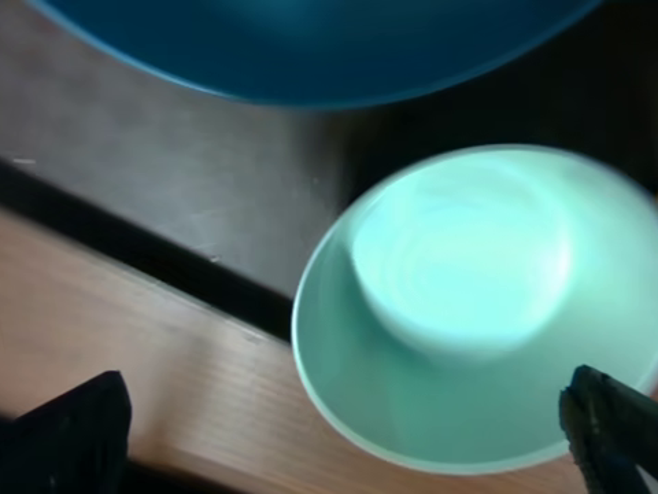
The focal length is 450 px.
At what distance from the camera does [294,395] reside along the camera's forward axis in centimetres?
20.8

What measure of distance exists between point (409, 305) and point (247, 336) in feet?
0.23

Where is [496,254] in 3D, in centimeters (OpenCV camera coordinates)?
(6.4, 0.3, 16.8)

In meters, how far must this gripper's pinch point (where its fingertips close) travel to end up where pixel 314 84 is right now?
0.08

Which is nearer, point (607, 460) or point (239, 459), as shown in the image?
point (607, 460)

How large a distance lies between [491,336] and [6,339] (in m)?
0.21

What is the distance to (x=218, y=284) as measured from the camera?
0.18 m

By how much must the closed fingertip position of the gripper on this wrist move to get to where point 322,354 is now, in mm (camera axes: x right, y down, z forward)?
(-4, 5, 70)

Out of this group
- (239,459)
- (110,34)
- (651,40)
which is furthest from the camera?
(239,459)

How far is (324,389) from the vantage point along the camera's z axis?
160 millimetres

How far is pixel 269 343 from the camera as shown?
197mm

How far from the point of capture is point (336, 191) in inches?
6.60

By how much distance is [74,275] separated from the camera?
0.612 ft

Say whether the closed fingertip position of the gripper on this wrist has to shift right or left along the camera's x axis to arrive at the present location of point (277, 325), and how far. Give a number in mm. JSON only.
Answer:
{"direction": "left", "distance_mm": 24}

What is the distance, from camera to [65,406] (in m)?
0.08

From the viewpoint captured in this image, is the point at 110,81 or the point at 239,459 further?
the point at 239,459

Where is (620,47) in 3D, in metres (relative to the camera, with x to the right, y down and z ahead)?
(0.097, -0.066, 0.144)

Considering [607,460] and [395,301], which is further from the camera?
[395,301]

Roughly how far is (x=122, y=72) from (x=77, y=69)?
0.02 metres

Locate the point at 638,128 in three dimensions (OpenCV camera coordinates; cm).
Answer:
(11.0, -4.2, 15.4)

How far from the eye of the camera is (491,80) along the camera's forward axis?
0.15 m

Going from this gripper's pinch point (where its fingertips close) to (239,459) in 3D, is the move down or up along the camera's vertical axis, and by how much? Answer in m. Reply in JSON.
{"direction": "down", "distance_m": 0.073}

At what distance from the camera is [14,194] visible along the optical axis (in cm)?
17.2

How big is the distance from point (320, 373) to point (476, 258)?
0.239 ft

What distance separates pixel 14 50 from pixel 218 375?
147mm

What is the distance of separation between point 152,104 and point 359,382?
0.13 metres

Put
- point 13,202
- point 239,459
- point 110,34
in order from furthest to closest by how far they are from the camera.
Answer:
point 239,459, point 13,202, point 110,34
